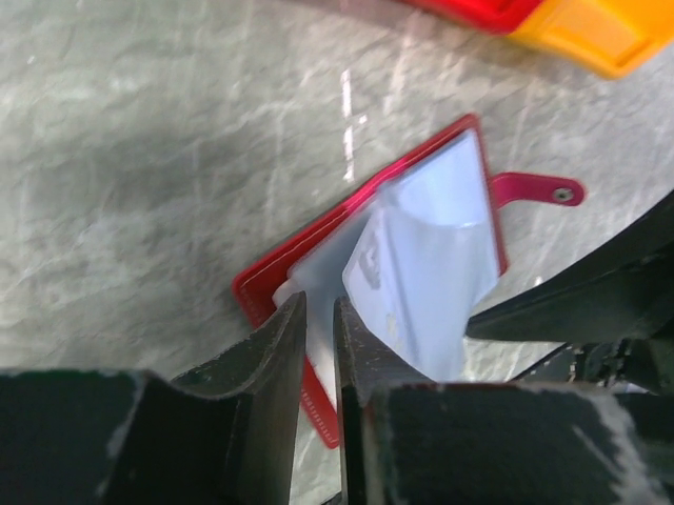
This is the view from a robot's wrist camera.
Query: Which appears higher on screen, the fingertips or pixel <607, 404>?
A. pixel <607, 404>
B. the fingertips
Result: B
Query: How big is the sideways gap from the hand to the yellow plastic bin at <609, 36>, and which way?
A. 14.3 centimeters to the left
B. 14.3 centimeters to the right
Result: B
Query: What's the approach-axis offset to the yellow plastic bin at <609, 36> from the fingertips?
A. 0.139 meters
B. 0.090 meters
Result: A
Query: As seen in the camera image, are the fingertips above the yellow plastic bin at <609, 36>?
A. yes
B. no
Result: B
